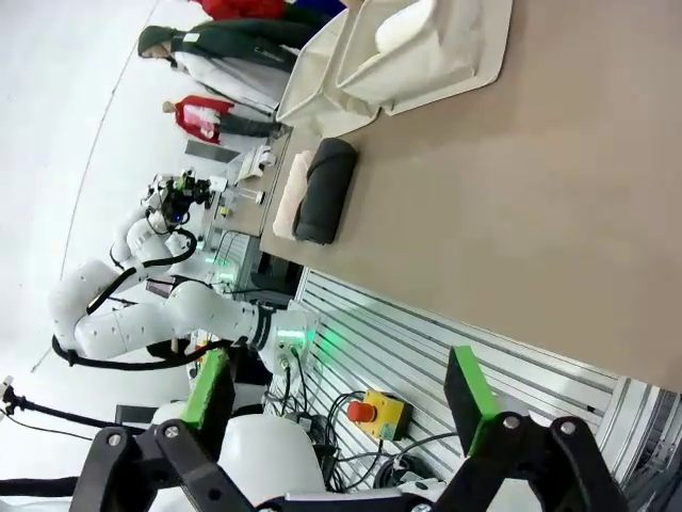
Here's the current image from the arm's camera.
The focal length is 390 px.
Depth estimate for the baskets located at x=426, y=63, please. (Unit: centimeters) -> 45.9 centimeters
Depth estimate for the grey towel located at x=325, y=192, please. (Unit: centimeters) -> 72.5 centimeters
Depth estimate for the spot at x=166, y=129, please. (Unit: centimeters) -> 379.8 centimeters
Depth estimate for the spot at x=276, y=68, please. (Unit: centimeters) -> 177.5 centimeters
Depth estimate for the spot at x=41, y=398, please. (Unit: centimeters) -> 285.9 centimeters
Depth estimate for the spot at x=384, y=250, please. (Unit: centimeters) -> 59.9 centimeters
Looking at this photo, would you say the spot at x=433, y=300 is nearer to the camera than the spot at x=382, y=150? -> Yes
Has the spot at x=550, y=172 got more than 20 centimeters of space between it and the camera? -> Yes
